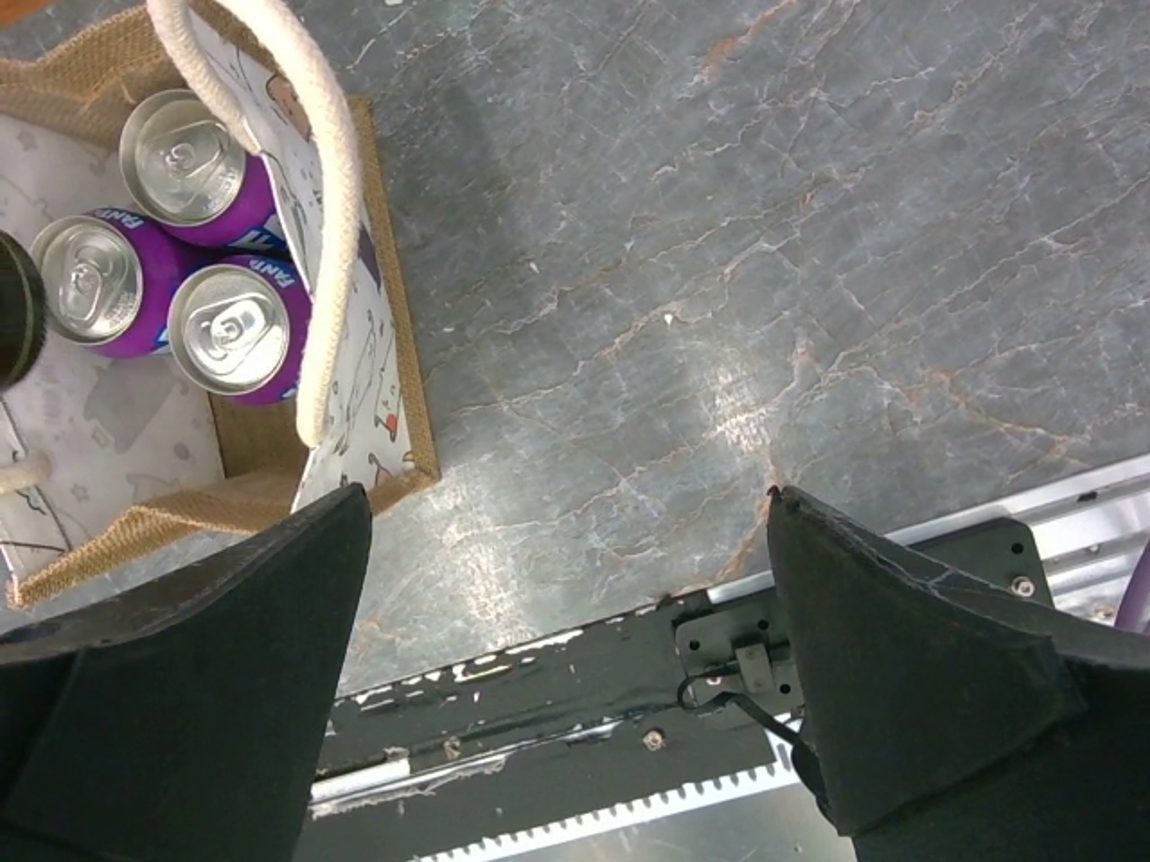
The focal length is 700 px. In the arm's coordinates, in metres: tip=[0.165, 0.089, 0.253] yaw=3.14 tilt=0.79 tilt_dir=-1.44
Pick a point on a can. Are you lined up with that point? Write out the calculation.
Can: at (189, 175)
Going straight down, the gripper lands at: (625, 415)
Gap right in the picture: about -0.173 m
Gap up in the picture: about 0.108 m
Picture right, in the arm's axes = (cos(yaw), sin(yaw)) = (cos(3.14), sin(3.14)) = (-1.000, 0.002)
Picture up, in the arm's axes = (-sin(yaw), cos(yaw)) = (-0.002, -1.000)
Move = gap right * picture right + gap up * picture up = -0.173 * (-1.000, 0.002) + 0.108 * (-0.002, -1.000) = (0.173, -0.108) m
Target = tip + move = (0.165, 0.089) + (0.173, -0.108) = (0.338, -0.019) m
Distance to move = sqrt(0.173^2 + (-0.108)^2) = 0.204 m
Lined up (within 0.02 m)? 0.204 >= 0.02, so no
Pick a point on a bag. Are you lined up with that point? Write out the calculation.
Bag: at (105, 439)
Going straight down, the gripper lands at: (625, 415)
Gap right in the picture: about -0.245 m
Gap up in the picture: about -0.005 m
Picture right, in the arm's axes = (cos(yaw), sin(yaw)) = (cos(3.14), sin(3.14)) = (-1.000, 0.002)
Picture up, in the arm's axes = (-sin(yaw), cos(yaw)) = (-0.002, -1.000)
Move = gap right * picture right + gap up * picture up = -0.245 * (-1.000, 0.002) + (-0.005) * (-0.002, -1.000) = (0.245, 0.005) m
Target = tip + move = (0.165, 0.089) + (0.245, 0.005) = (0.410, 0.094) m
Distance to move = sqrt(0.245^2 + 0.005^2) = 0.245 m
Lined up (within 0.02 m)? 0.245 >= 0.02, so no
